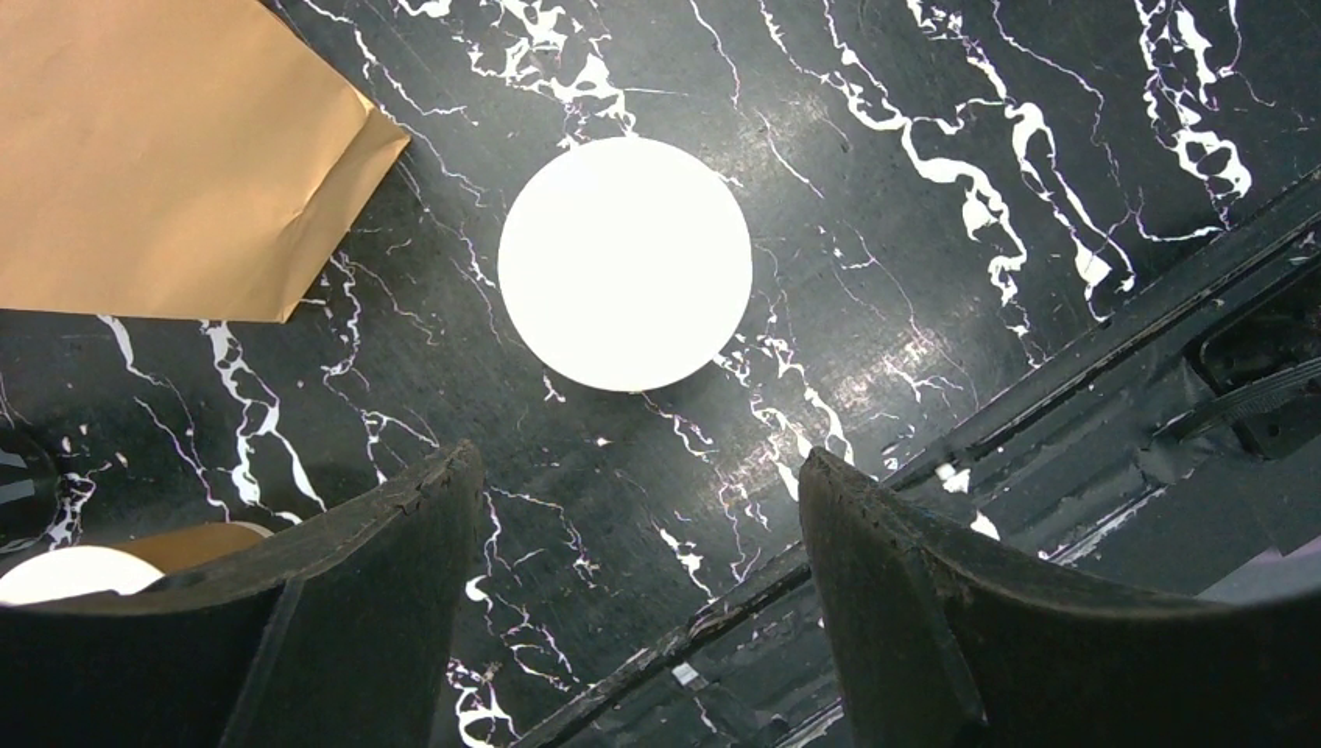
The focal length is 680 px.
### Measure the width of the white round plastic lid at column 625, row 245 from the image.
8.8 centimeters

